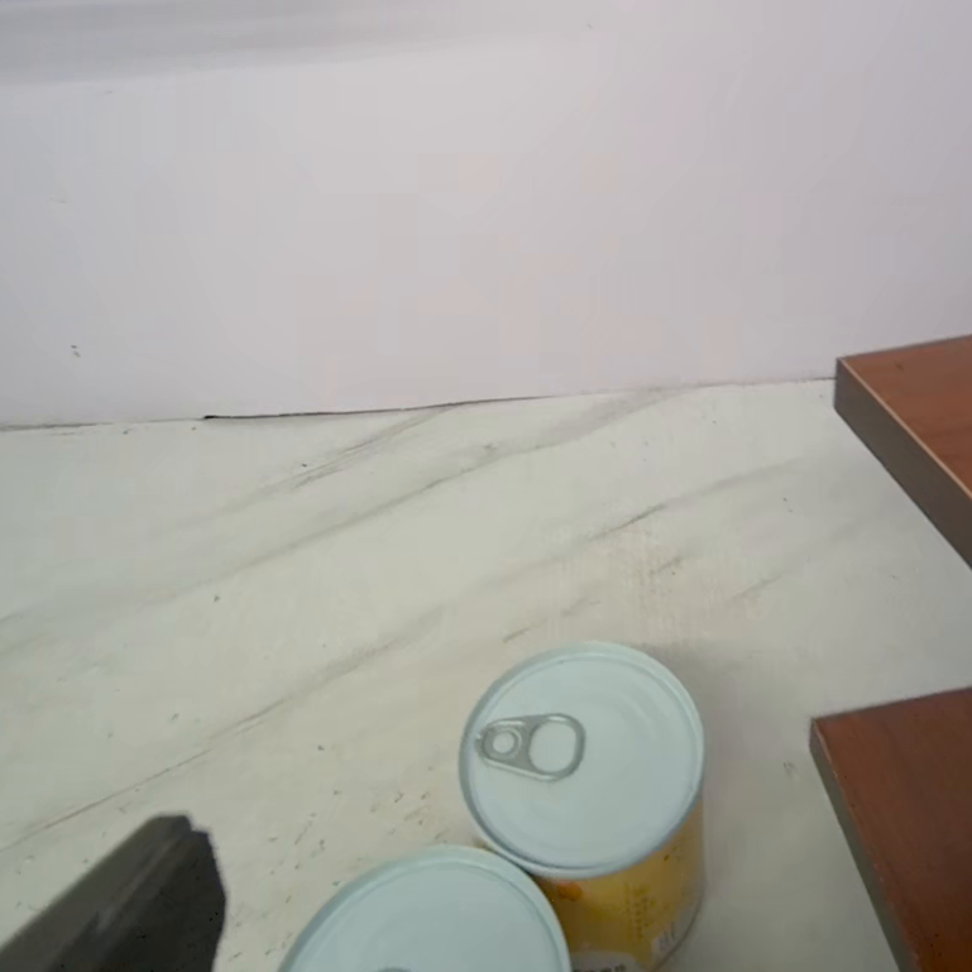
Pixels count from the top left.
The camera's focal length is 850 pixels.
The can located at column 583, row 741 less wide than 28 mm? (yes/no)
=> no
